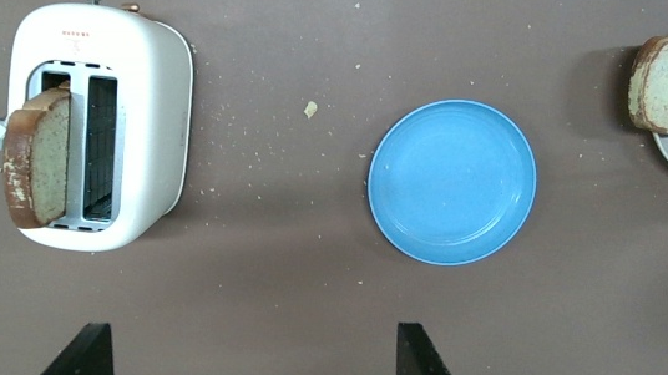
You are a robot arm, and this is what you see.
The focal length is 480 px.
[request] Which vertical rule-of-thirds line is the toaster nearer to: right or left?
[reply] Left.
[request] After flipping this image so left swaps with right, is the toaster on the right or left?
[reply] Right.
